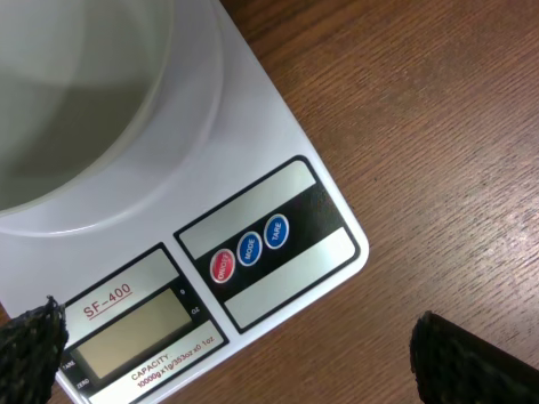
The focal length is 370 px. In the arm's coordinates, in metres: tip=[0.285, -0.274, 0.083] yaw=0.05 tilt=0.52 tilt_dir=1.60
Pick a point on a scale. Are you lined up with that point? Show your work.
Scale: at (190, 245)
Spot straight below the gripper: (240, 283)
Gap right in the image ≈ -0.022 m
Gap up in the image ≈ 0.017 m
Image right, in the arm's axes = (cos(yaw), sin(yaw)) = (cos(0.05), sin(0.05)) = (0.999, 0.050)
Image up, in the arm's axes = (-sin(yaw), cos(yaw)) = (-0.050, 0.999)
Move = gap right · image right + gap up · image up = -0.022 · (0.999, 0.050) + 0.017 · (-0.050, 0.999) = (-0.023, 0.016) m
Target = tip + move = (0.285, -0.274) + (-0.023, 0.016) = (0.262, -0.258) m
Distance to move = √((-0.023)² + 0.016²) = 0.028 m
Lined up (within 0.02 m)? 0.028 ≥ 0.02, so no
